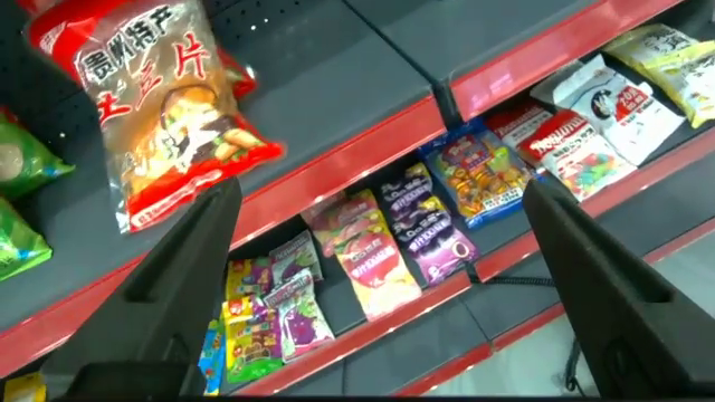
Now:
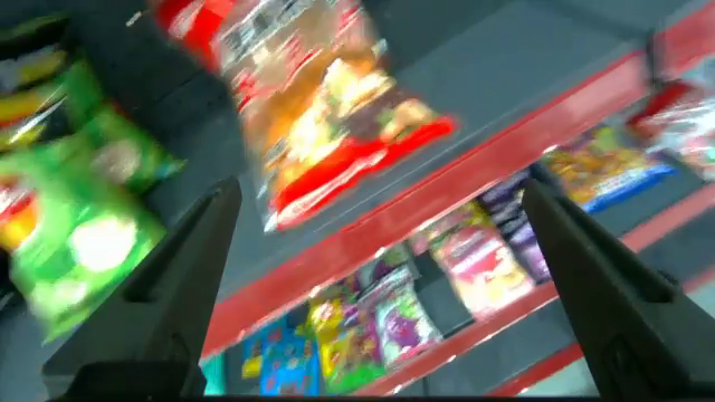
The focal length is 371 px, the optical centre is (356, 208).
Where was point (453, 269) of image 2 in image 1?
[351, 273]
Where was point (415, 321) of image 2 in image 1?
[311, 320]
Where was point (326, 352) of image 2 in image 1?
[231, 346]
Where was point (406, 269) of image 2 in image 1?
[309, 271]
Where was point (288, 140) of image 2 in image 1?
[137, 155]
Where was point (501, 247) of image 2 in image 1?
[395, 254]
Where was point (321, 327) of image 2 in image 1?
[231, 322]
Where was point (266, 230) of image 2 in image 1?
[122, 232]
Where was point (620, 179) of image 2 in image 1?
[501, 197]
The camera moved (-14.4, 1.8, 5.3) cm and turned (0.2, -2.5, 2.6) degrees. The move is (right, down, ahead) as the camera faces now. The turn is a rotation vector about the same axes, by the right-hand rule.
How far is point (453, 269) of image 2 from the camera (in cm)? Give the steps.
Match in image 1: (351, 273)
Lens distortion: small
Corrected for the turn = (351, 273) rotated by (-0.2, 2.5, -2.6) degrees = (370, 274)
Disparity in x = 370 − 453 = -83 px
Pixels from centre = 370 − 356 = 14 px
Depth = (focal length × move right − pixels from centre × move ahead) ÷ disparity = (371 × (-14.4) − 14 × 5.3) ÷ (-83) = (-5342.4 − 74.2) ÷ (-83) = -5416.6 ÷ (-83) = 65.3 cm
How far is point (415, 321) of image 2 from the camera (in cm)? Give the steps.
Match in image 1: (311, 320)
Lens distortion: small
Corrected for the turn = (311, 320) rotated by (-0.2, 2.5, -2.6) degrees = (332, 323)
Disparity in x = 332 − 415 = -83 px
Pixels from centre = 332 − 356 = -24 px
Depth = (focal length × move right − pixels from centre × move ahead) ÷ disparity = (371 × (-14.4) − (-24) × 5.3) ÷ (-83) = (-5342.4 − (-127.2)) ÷ (-83) = -5215.2 ÷ (-83) = 62.8 cm
